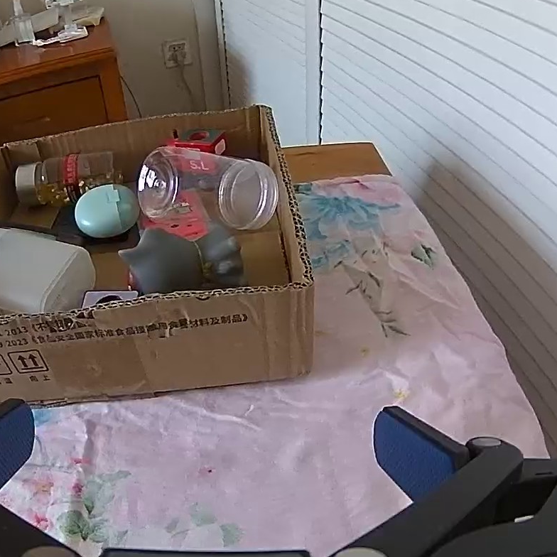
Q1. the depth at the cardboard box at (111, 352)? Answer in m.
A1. 0.292

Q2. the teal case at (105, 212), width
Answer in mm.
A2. 51

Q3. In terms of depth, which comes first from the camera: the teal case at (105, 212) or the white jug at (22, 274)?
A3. white jug

